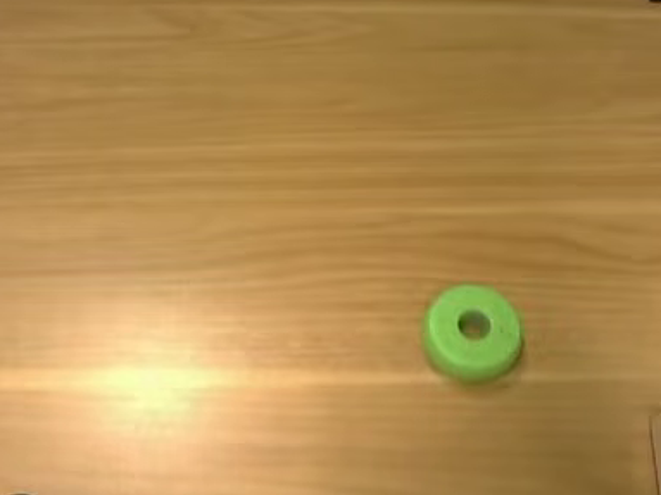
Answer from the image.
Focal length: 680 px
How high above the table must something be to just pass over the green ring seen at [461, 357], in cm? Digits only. 1.9
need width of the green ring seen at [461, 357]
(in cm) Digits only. 5.0
